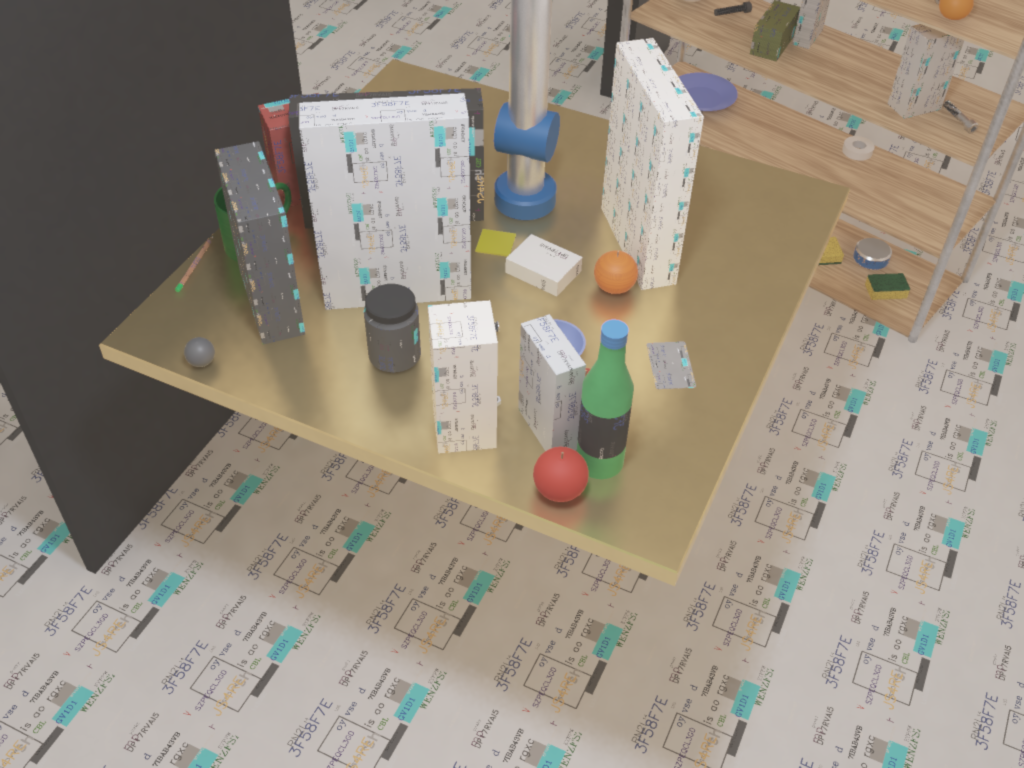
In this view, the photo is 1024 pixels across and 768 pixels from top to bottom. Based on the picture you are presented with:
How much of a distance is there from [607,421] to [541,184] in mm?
537

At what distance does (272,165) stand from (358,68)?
1678 millimetres

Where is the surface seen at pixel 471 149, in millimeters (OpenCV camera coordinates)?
(-58, -339, 1646)

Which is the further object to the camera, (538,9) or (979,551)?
(979,551)

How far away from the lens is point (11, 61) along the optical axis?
1.534 m

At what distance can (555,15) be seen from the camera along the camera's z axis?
3518mm

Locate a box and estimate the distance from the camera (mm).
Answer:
(389, 195), 1473 mm

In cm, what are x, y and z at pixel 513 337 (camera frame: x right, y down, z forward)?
(0.2, -6.4, 157.5)

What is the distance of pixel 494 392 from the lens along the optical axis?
4.469ft

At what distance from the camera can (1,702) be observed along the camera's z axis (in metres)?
1.945

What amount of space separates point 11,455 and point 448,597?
95.4 cm

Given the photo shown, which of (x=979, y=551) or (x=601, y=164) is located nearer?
(x=601, y=164)

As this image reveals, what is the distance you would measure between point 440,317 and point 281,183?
1.595 ft

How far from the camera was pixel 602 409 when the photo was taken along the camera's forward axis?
1.315 meters

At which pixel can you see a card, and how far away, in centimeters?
[670, 365], 154.2 centimeters

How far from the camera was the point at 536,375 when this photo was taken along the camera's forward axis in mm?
1378

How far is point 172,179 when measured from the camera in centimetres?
194.0

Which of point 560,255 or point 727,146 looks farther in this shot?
point 727,146

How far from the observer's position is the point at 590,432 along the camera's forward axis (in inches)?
53.24
